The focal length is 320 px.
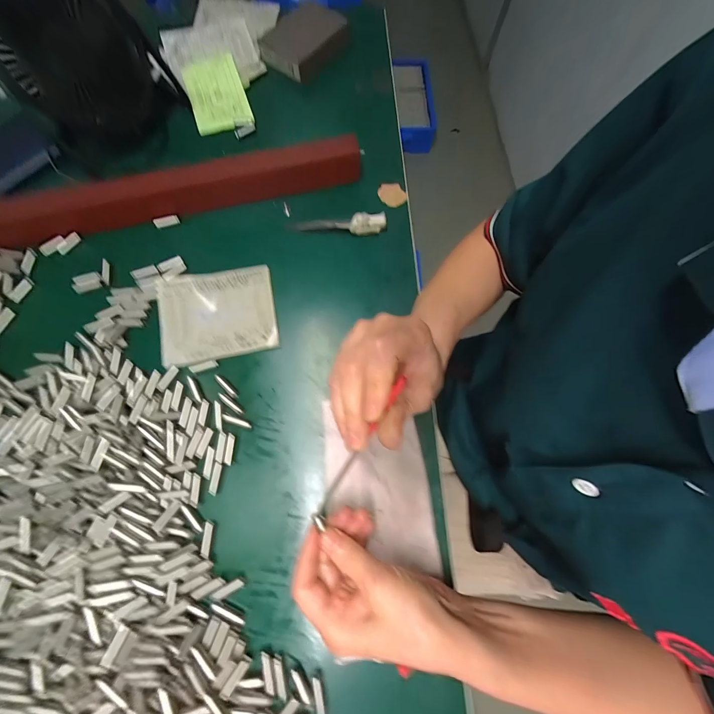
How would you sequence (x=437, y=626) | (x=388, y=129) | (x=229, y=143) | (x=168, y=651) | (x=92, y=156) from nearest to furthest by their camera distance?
(x=437, y=626), (x=168, y=651), (x=92, y=156), (x=229, y=143), (x=388, y=129)

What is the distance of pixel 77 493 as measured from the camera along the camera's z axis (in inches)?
9.81

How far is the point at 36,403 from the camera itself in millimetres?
283

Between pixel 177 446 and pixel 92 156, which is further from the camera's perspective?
pixel 92 156

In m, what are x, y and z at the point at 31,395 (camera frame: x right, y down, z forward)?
(-0.291, 0.035, 0.286)

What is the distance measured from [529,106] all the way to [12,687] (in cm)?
135.2

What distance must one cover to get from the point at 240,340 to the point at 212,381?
4.6cm

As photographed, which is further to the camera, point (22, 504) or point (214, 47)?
point (214, 47)

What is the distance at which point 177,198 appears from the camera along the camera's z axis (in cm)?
32.2

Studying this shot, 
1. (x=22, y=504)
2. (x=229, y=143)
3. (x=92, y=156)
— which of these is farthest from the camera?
(x=229, y=143)

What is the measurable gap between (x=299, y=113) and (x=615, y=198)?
42.9 centimetres

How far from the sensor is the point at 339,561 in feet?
0.708

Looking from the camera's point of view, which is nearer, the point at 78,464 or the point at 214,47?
the point at 78,464

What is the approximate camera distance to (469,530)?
38.4 cm

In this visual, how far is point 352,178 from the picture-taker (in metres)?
0.355

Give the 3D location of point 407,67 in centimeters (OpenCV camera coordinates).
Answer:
(20.4, -117.2, 129.2)

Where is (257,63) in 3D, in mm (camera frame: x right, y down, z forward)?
(-125, -371, 403)

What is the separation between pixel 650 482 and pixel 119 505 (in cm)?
34.1

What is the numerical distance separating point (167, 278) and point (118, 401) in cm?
12.5

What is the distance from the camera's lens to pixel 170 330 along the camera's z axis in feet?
1.015

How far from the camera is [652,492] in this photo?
0.143 m

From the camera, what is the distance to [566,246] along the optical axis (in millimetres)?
192

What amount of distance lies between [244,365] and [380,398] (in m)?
0.180
